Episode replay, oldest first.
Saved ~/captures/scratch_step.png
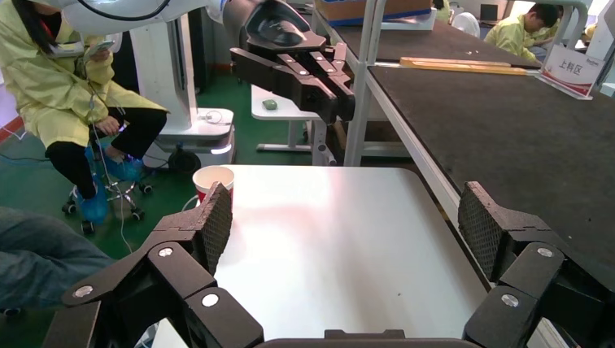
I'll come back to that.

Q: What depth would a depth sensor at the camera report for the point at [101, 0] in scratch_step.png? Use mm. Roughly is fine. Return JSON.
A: {"estimate_mm": 559}
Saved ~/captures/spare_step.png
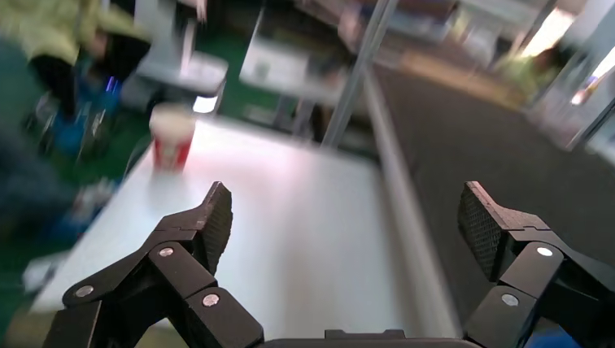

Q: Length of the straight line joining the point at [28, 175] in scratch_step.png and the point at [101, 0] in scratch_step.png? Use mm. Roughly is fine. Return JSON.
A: {"estimate_mm": 2478}
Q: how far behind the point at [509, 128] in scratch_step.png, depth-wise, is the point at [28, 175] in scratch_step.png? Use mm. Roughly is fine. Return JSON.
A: {"estimate_mm": 1690}
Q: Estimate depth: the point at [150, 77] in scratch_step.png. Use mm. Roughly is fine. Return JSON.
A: {"estimate_mm": 2236}
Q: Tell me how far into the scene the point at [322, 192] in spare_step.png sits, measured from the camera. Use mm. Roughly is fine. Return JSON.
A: {"estimate_mm": 714}
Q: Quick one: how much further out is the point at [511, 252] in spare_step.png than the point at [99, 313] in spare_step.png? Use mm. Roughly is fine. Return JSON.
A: {"estimate_mm": 28}
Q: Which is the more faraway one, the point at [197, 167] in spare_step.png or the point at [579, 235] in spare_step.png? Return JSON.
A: {"estimate": "point at [197, 167] in spare_step.png"}
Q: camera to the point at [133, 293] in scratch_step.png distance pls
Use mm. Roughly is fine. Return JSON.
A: {"estimate_mm": 94}
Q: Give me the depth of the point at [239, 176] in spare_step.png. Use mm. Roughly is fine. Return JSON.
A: {"estimate_mm": 690}
